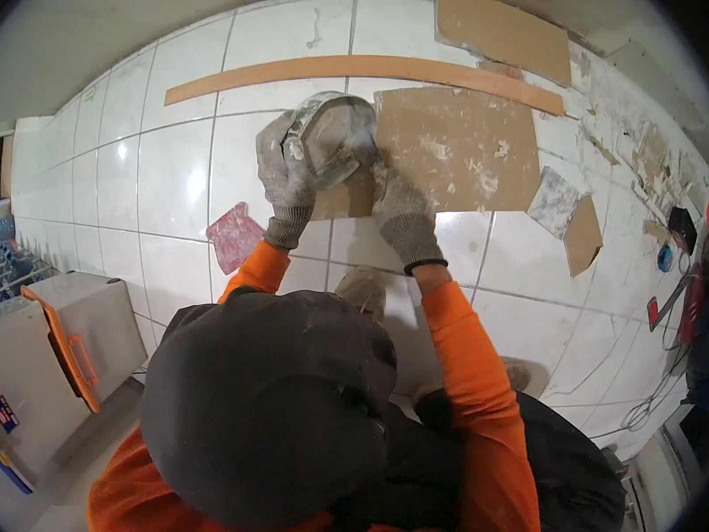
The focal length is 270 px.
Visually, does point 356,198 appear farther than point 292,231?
Yes

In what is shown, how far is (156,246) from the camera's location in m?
0.62

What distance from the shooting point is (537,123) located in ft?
1.27

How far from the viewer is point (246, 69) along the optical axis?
44.8cm

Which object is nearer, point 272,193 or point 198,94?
point 272,193

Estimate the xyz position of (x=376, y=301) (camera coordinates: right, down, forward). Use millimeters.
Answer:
(41, 66, 505)

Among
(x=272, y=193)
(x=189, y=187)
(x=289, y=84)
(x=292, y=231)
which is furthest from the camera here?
(x=189, y=187)

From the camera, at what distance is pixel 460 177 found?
0.45 m

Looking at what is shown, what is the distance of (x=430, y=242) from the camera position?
0.38 metres

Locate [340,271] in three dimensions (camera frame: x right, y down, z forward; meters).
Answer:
(-0.028, 0.011, 0.547)

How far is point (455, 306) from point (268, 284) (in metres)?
0.26

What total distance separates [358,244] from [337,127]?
224mm

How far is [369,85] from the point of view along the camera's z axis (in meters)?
0.43

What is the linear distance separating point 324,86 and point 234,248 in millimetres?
398

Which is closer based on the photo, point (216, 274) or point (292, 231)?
point (292, 231)

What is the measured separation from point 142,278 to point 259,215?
0.49m

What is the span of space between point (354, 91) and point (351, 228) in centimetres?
27.1

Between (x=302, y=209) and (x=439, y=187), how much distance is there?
9.83 inches

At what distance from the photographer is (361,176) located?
468 millimetres

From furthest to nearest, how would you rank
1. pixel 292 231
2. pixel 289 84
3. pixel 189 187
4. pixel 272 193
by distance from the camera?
pixel 189 187, pixel 289 84, pixel 292 231, pixel 272 193

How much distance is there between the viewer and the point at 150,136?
0.52m

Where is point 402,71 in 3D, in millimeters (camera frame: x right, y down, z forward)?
(96, -363, 409)

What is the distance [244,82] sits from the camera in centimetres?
45.8
